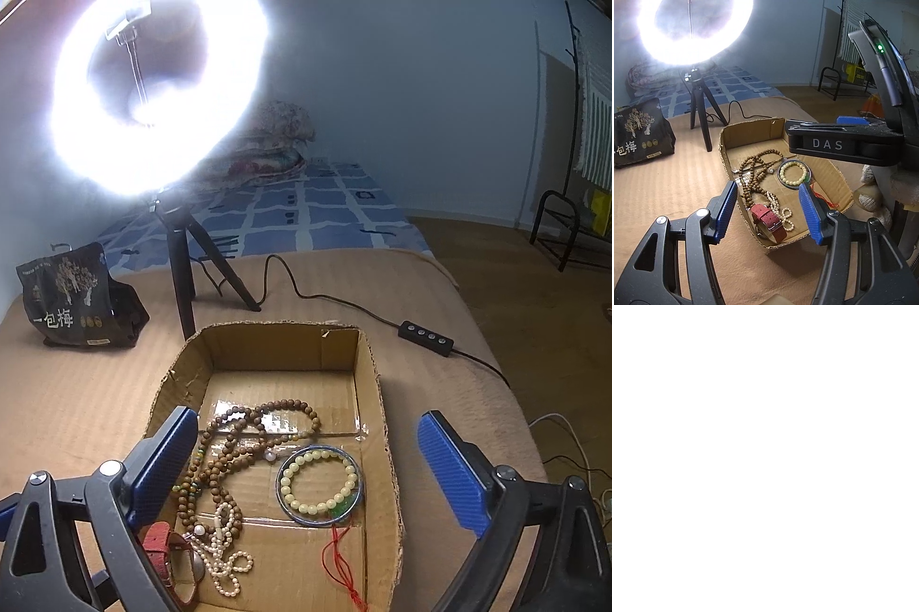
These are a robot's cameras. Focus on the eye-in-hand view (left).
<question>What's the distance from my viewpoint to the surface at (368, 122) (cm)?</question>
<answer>126.2 cm</answer>
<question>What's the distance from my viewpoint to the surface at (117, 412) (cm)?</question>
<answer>26.2 cm</answer>
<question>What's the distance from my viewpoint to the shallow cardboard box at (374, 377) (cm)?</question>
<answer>21.8 cm</answer>
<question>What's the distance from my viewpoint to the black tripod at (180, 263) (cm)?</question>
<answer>30.3 cm</answer>
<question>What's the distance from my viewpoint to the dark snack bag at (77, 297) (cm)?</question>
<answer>31.5 cm</answer>
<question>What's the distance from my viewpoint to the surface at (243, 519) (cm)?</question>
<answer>17.6 cm</answer>
